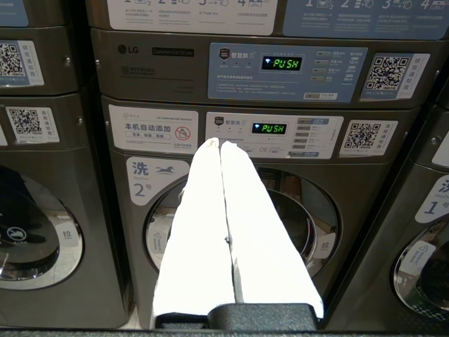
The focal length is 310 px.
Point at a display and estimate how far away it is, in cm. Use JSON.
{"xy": [273, 63], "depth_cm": 55.8}
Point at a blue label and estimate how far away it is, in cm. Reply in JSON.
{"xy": [335, 19], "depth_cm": 51.2}
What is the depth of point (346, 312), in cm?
105.8
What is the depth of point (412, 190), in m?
0.731
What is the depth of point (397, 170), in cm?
74.5
